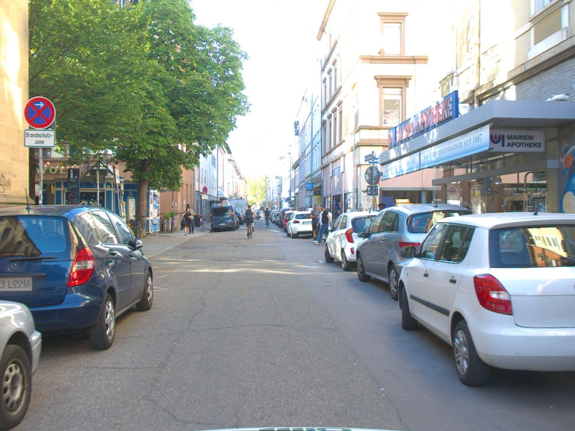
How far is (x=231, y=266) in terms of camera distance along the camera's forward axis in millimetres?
15864

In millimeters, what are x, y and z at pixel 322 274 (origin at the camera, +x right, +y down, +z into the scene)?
(852, 1370, 14279)

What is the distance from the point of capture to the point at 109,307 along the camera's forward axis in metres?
6.51

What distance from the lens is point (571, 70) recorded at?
36.2 ft

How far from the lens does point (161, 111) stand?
25354 millimetres

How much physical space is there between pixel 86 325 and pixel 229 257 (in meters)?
12.8

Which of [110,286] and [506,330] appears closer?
[506,330]

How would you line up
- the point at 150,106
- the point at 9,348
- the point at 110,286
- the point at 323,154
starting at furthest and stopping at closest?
the point at 323,154 → the point at 150,106 → the point at 110,286 → the point at 9,348

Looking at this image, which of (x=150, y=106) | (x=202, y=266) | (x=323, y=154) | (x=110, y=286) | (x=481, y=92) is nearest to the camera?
(x=110, y=286)

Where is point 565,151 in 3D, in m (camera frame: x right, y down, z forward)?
(5.33, -1.17, 11.24)

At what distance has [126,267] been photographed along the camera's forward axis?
7.22 metres

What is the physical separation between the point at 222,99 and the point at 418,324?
21.8 m

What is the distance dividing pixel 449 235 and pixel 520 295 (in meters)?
1.51

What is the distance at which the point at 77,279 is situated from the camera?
578cm

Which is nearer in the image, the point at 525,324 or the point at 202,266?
the point at 525,324

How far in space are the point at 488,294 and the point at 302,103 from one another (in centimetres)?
6693

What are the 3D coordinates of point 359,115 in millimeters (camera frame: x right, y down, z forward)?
(4125, -5482, 33383)

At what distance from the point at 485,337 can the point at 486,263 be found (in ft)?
2.03

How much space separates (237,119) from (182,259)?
12.9 m

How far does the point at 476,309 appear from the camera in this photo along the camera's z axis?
513 cm

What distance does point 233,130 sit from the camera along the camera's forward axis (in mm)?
31639

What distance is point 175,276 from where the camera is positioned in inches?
541

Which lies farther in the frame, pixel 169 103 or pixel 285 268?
pixel 169 103
